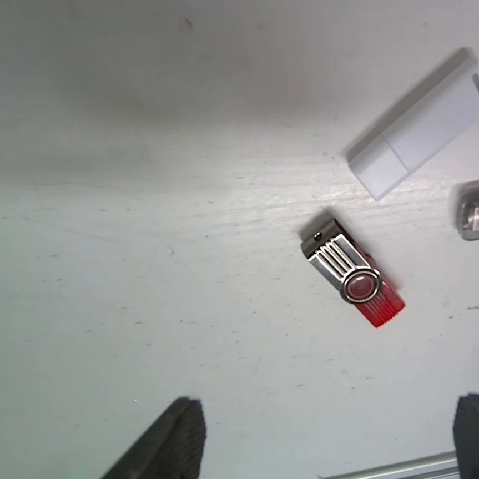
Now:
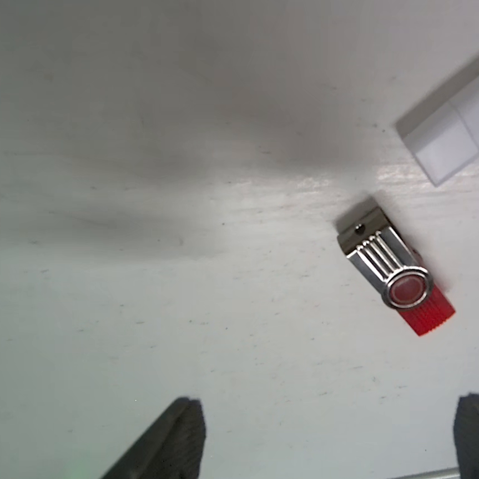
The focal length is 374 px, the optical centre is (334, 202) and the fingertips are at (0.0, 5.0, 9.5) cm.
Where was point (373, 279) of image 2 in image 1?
[331, 278]
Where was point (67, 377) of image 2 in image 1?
[74, 374]
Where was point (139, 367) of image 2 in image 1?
[137, 363]
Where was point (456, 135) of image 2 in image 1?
[388, 160]
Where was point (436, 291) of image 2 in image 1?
[388, 288]
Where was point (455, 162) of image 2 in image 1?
[390, 181]
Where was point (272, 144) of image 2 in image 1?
[244, 171]
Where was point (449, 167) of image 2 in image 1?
[386, 185]
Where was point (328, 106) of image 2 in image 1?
[287, 141]
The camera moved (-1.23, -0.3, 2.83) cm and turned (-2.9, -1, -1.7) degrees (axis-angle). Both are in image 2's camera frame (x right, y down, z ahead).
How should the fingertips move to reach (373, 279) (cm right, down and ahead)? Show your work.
In image 1: (331, 278)
Lens distortion: small
With the camera's turn undone = (331, 278) rotated by (2.9, 1, 1.7) degrees = (336, 258)
Parallax in x = 336 - 373 = -37 px
Pixels from centre = 336 - 334 = 2 px
Depth = (focal length * move right - pixels from centre * move ahead) / parallax = (374 * (-1.23) - 2 * 2.83) / (-37) = (-460.02 - 5.66) / (-37) = -465.68 / (-37) = 12.6 cm
Right of the camera ≈ 1.3 cm
Down from the camera ≈ 2.4 cm
Offset = (right, down, depth) - fingertips = (1.3, 2.4, 12.6) - (0.0, 5.0, 9.5) = (1.3, -2.6, 3.1) cm
Would the fingertips close on that exact spot? no
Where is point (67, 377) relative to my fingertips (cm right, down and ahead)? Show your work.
In image 1: (74, 374)
Lens distortion: small
With the camera's turn undone = (74, 374) rotated by (2.9, 1, 1.7) degrees = (84, 342)
Parallax in y = 342 - 377 = -35 px
Pixels from centre = 342 - 202 = 140 px
Depth = (focal length * move down - pixels from centre * move ahead) / parallax = (374 * (-0.3) - 140 * 2.83) / (-35) = (-112.2 - 396.2) / (-35) = -508.4 / (-35) = 14.5 cm
Right of the camera ≈ -10.4 cm
Down from the camera ≈ 6.3 cm
Offset = (right, down, depth) - fingertips = (-10.4, 6.3, 14.5) - (0.0, 5.0, 9.5) = (-10.4, 1.3, 5.0) cm
Would the fingertips close on that exact spot? no
